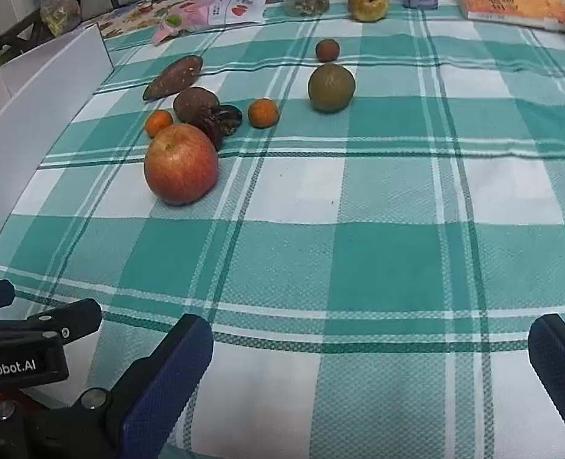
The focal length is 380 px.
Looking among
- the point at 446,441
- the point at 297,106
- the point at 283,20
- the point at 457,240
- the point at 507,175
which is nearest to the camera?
the point at 446,441

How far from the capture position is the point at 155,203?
0.335 m

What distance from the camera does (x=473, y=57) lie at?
0.402 m

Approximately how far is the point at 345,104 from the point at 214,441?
1.041 ft

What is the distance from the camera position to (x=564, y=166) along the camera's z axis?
26.1 centimetres

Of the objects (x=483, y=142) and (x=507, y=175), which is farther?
(x=483, y=142)

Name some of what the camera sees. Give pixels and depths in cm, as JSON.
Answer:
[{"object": "yellow lumpy fruit", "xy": [369, 1], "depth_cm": 49.5}]

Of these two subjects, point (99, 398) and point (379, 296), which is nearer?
point (99, 398)

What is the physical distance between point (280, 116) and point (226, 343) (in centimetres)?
24.4

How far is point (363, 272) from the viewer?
24.7cm

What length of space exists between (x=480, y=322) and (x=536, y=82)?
33.0 centimetres

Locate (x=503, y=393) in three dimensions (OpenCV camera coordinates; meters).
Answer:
(0.121, 0.098, 0.173)

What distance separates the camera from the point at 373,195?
0.288 meters

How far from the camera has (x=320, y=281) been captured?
0.817ft

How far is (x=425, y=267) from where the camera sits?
237 mm

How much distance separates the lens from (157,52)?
1.981 ft

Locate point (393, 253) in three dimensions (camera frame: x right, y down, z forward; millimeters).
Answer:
(76, 17, 251)

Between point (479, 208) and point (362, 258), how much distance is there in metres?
0.101
